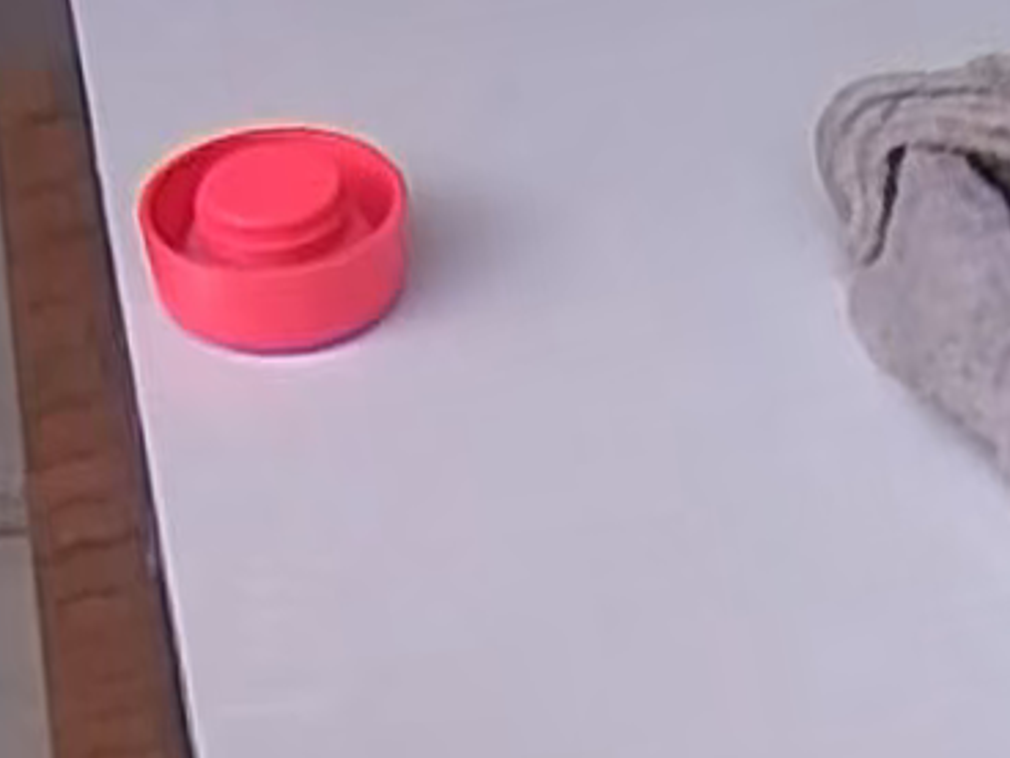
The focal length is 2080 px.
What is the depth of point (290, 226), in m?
0.54
